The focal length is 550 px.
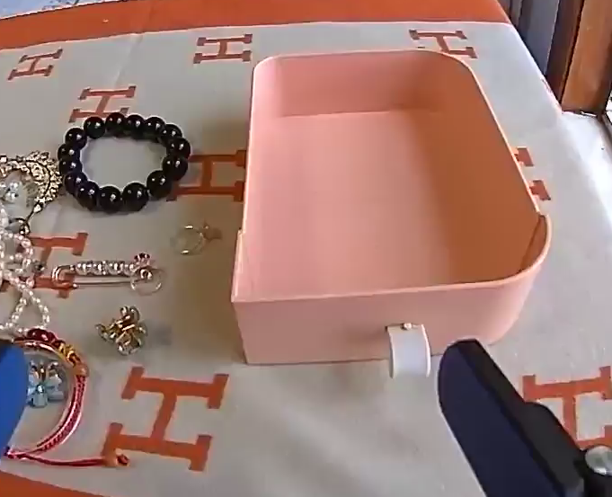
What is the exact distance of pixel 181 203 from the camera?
0.305 metres

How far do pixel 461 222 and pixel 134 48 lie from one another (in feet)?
1.021

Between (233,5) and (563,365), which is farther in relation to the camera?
(233,5)

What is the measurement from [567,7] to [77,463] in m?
0.948

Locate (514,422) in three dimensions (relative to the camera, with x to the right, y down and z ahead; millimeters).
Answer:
(37, 31, 88)

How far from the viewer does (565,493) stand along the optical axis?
0.236 feet

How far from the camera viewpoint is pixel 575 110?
0.913 m

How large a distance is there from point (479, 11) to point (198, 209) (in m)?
0.320

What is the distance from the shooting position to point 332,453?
21.1 cm

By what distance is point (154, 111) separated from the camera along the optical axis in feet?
1.196

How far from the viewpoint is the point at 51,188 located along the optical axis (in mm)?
313

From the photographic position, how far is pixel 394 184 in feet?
1.002

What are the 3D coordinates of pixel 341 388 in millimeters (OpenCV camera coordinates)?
(16, 60, 230)

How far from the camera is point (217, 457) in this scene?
0.211 m

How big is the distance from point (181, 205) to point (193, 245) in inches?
1.27

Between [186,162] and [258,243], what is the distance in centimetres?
8.0

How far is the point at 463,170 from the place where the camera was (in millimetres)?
305

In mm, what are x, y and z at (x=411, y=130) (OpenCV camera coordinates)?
(67, -72, 334)

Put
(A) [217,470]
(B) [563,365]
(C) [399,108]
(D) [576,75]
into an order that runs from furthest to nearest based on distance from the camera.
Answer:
1. (D) [576,75]
2. (C) [399,108]
3. (B) [563,365]
4. (A) [217,470]

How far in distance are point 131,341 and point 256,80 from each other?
0.528 feet

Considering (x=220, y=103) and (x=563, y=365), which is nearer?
(x=563, y=365)

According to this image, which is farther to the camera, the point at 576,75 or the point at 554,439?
the point at 576,75

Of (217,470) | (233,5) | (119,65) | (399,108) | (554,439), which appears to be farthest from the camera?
(233,5)
